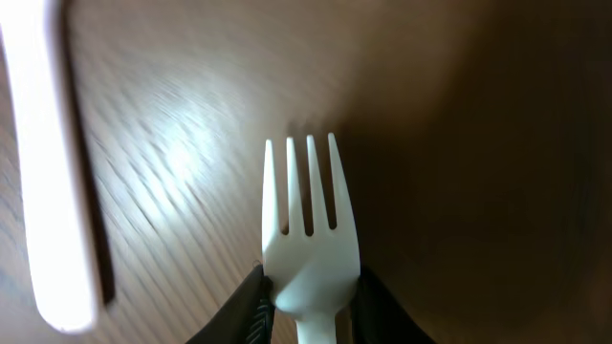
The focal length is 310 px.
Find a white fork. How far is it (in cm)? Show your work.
Position in the image: (311, 263)
Endpoints: (262, 244), (355, 235)
Apparent size = √((355 − 262)² + (244 − 235)²) = 93 px
Physical size ≈ 2.5 cm
Distance from the camera = focal length × physical size ÷ apparent size = 310 × 2.5 ÷ 93 = 8.3 cm
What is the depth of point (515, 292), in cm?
10.4
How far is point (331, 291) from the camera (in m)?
0.080
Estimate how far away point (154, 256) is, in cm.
10.7
